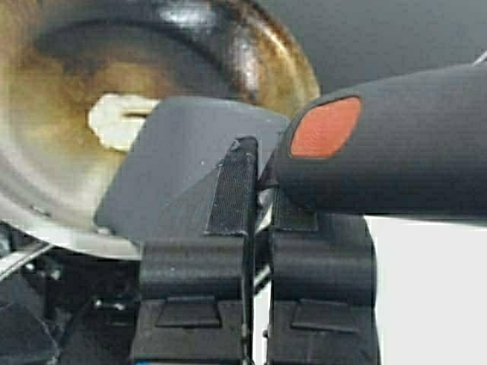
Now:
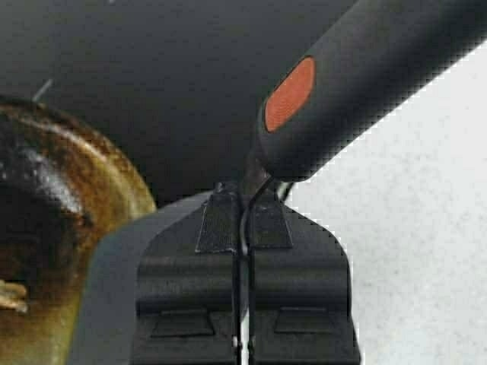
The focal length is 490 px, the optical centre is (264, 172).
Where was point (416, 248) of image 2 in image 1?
out of view
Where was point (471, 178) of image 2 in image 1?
out of view
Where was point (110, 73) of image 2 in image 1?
out of view
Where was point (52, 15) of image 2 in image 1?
out of view
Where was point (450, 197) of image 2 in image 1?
out of view
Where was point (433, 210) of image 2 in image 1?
out of view
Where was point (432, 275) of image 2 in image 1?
out of view
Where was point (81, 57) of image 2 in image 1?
out of view
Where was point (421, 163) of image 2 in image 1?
out of view
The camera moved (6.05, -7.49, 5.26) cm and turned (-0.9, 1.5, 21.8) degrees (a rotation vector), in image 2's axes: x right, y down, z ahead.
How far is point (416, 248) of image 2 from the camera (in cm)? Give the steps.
Match in image 1: out of view, so can't triangulate
Estimated depth ≈ 23.7 cm
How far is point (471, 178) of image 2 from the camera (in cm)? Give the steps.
Match in image 1: out of view, so can't triangulate
Estimated depth ≈ 25.6 cm
